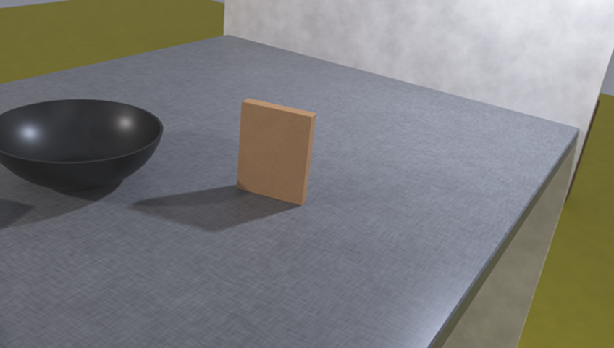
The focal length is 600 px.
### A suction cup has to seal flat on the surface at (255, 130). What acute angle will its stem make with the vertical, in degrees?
90°

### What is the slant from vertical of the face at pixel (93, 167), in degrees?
16°

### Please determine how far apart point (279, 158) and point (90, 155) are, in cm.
21.9 centimeters

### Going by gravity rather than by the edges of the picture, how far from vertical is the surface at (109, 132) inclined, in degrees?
41°

